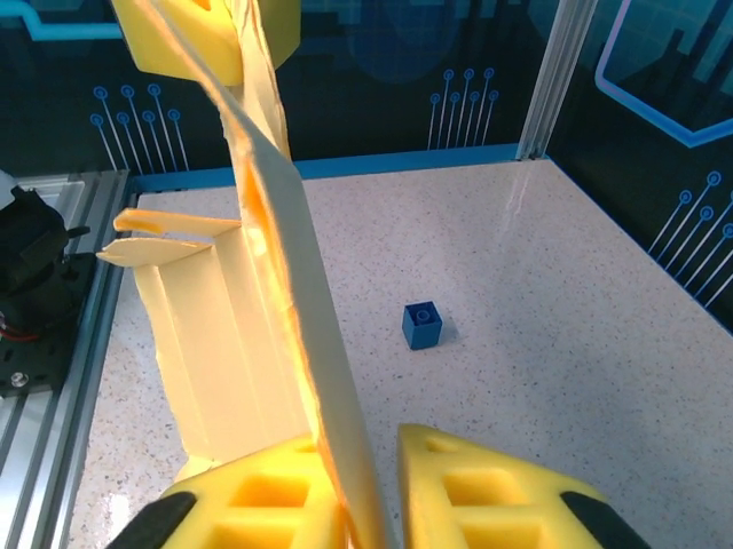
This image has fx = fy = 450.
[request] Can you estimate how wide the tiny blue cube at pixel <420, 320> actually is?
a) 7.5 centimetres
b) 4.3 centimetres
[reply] b
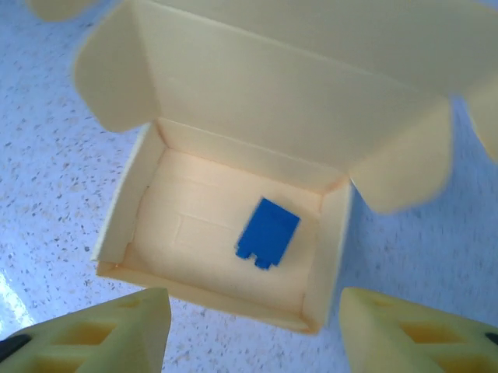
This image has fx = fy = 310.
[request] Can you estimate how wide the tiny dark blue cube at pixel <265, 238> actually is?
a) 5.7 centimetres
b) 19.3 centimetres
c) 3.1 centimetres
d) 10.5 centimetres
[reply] c
